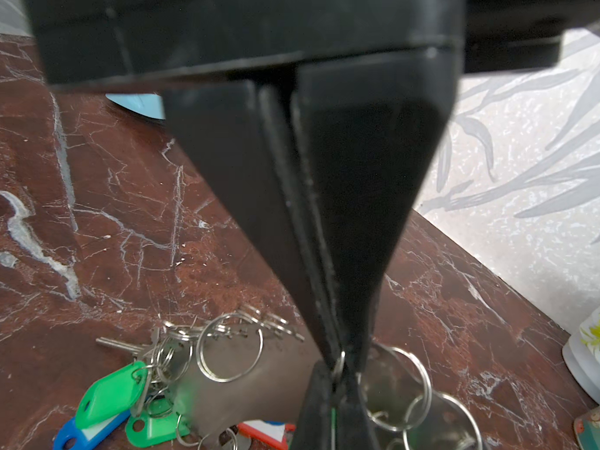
measured fingertip distance to the blue tag at [83, 439]: 15 cm
